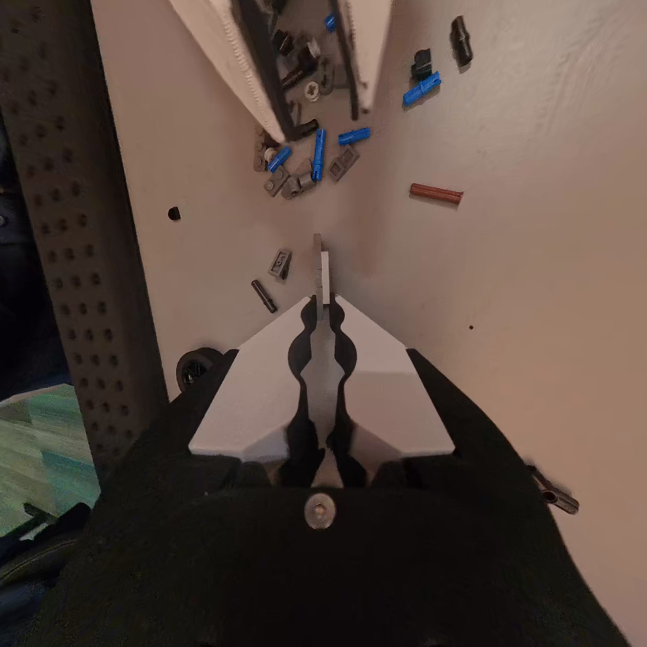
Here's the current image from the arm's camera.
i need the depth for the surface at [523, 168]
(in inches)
About 4.5 inches

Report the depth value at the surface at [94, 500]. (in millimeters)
About 1799 millimeters

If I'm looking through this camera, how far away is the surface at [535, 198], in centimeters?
About 11.6 centimeters

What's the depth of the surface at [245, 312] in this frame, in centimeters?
About 18.4 centimeters

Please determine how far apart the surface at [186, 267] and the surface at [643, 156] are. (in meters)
About 0.240 meters

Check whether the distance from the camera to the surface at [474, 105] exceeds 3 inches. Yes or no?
Yes

